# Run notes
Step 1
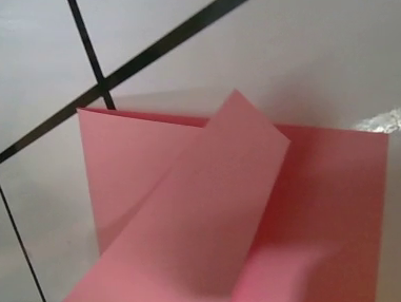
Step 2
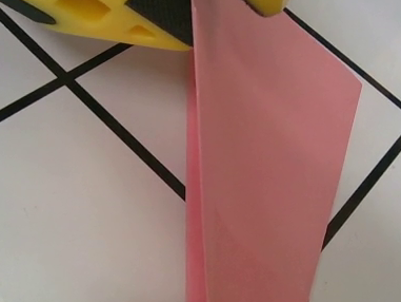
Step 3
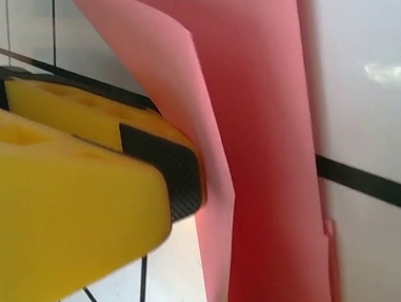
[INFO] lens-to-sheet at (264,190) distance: 9 cm
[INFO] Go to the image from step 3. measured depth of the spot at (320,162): 8 cm
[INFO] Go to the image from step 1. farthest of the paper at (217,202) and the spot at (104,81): the spot at (104,81)
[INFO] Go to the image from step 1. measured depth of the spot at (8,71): 16 cm
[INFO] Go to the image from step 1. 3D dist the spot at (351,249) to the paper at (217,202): 3 cm
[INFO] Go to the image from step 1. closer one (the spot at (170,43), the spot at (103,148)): the spot at (170,43)
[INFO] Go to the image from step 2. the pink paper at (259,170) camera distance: 14 cm
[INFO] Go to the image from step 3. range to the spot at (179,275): 13 cm
